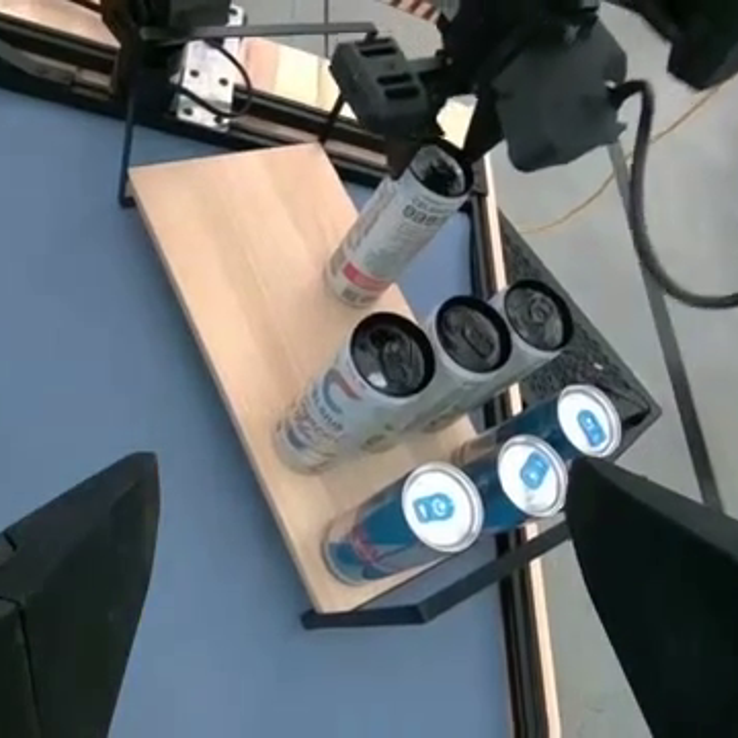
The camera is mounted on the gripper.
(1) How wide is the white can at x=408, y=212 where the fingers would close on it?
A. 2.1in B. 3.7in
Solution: A.
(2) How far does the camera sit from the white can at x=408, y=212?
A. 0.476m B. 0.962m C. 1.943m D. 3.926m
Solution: A.
